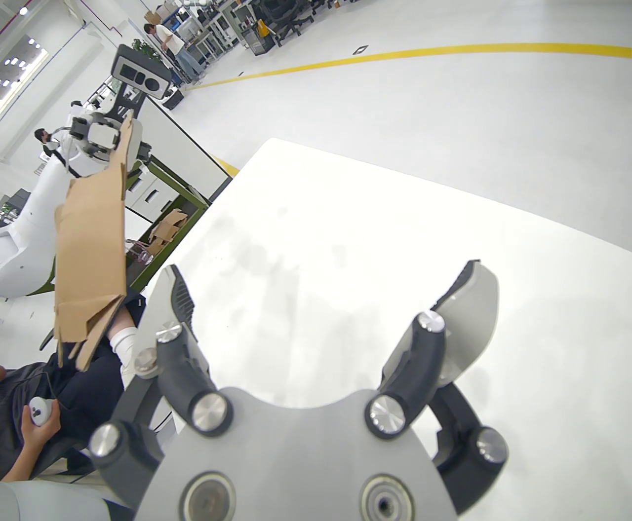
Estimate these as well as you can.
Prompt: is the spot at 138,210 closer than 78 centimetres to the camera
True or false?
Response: false

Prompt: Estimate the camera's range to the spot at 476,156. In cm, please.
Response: 103.9 centimetres

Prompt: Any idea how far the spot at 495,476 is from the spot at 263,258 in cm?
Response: 45.7 centimetres

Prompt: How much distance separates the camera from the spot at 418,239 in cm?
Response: 33.4 centimetres

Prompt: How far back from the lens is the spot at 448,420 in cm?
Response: 7.3 centimetres

